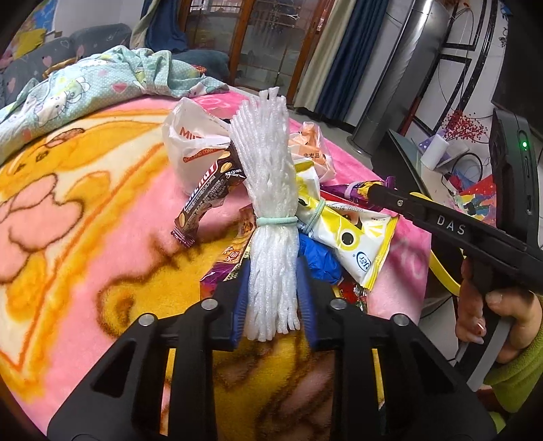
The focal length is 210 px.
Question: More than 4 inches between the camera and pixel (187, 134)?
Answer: yes

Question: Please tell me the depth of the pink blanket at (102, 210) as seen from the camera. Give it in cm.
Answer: 13.9 centimetres

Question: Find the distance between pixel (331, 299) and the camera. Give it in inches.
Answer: 3.2 inches

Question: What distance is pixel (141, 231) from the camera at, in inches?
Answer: 5.5 inches

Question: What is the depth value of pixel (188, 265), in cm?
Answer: 13.5 centimetres

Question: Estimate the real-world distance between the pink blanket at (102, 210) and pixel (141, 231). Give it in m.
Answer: 0.049 metres

